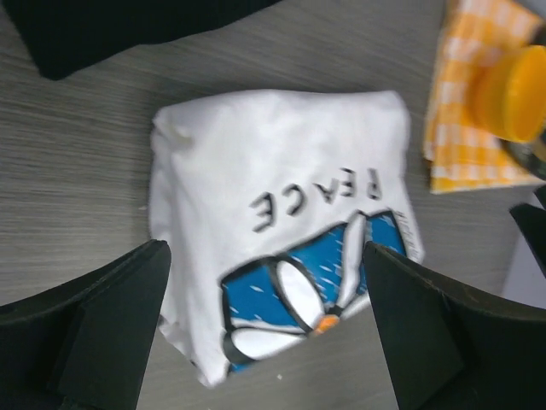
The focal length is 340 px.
Which border of the frame, left or right, lies furthest from the fabric @ x=69, y=36?
Right
Should a person facing the camera turn right to look at the fabric @ x=69, y=36?
Yes
